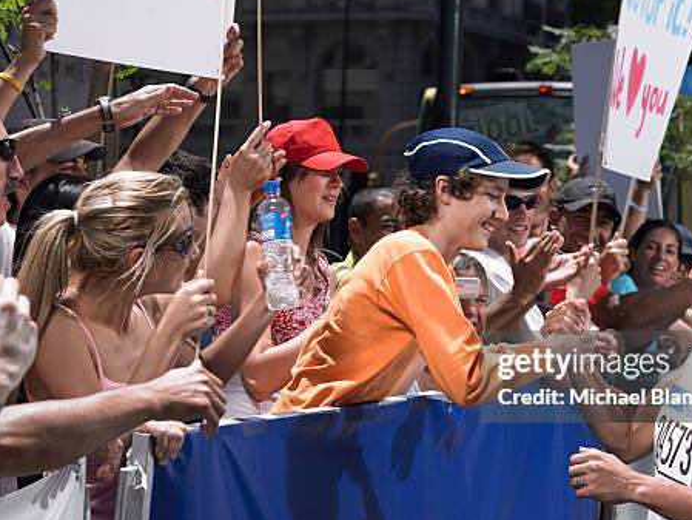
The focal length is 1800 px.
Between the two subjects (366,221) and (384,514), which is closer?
(384,514)

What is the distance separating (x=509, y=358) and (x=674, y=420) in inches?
20.3

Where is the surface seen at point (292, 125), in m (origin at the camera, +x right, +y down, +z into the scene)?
(-0.18, -0.46, 6.15)

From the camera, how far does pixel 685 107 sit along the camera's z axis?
20.6 meters

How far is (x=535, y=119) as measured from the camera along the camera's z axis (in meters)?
20.8

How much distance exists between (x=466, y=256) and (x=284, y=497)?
2330 millimetres

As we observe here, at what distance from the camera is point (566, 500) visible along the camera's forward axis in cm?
634

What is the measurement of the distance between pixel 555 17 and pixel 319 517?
5886 cm

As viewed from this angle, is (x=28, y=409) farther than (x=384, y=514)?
No

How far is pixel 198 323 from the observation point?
13.7ft

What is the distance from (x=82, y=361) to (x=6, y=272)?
3.56 ft

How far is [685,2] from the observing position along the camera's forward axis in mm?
7748

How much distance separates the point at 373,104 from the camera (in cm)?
5309

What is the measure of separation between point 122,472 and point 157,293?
0.80m

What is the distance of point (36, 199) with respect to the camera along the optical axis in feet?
17.9

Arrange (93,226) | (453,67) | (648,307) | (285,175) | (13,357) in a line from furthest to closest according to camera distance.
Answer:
(453,67) > (648,307) > (285,175) > (93,226) > (13,357)

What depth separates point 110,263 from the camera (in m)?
4.36

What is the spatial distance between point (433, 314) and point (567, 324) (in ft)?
3.12

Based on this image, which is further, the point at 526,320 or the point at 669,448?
the point at 526,320

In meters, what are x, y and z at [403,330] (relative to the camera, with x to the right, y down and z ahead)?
(0.16, 0.20, 5.00)

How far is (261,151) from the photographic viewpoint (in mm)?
5132

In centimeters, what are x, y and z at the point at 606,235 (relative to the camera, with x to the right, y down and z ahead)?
(120, -11, 825)

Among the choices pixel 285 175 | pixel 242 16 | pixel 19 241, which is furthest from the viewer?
pixel 242 16
